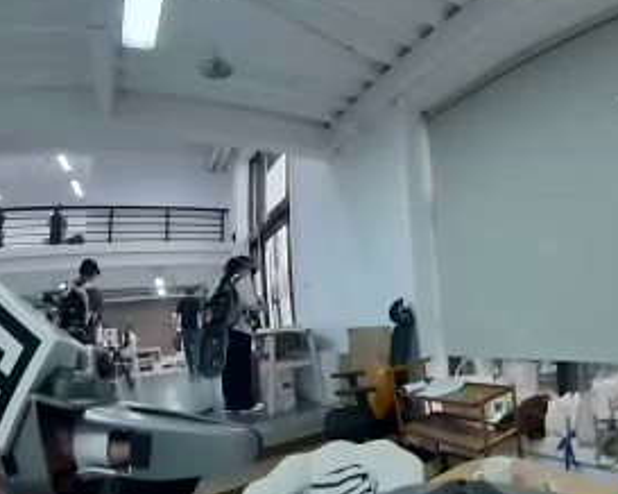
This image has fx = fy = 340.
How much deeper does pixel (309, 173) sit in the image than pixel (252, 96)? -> 1.12 m
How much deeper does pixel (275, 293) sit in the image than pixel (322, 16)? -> 4.17 m
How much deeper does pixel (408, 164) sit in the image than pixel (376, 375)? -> 0.39 m
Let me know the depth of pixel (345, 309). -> 3.18 m
